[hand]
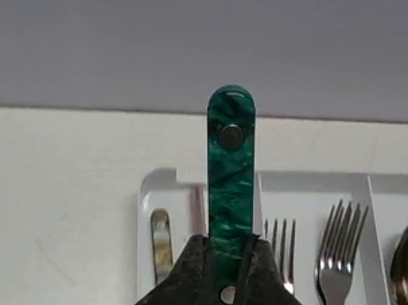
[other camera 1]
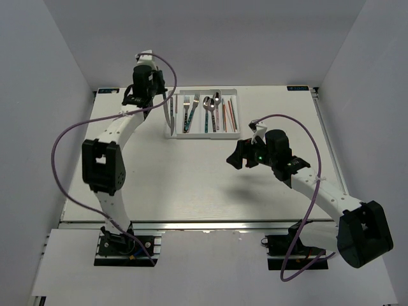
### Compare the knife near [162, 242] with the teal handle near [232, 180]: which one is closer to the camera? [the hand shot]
The teal handle

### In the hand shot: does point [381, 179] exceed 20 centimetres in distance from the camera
Yes

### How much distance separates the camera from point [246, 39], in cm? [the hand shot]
33.6 centimetres

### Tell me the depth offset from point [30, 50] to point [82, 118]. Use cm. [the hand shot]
5.6 centimetres

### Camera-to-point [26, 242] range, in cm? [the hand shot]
34.9 centimetres

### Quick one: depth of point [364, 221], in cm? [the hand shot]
36.5 centimetres

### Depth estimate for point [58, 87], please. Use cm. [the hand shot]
37.5 centimetres

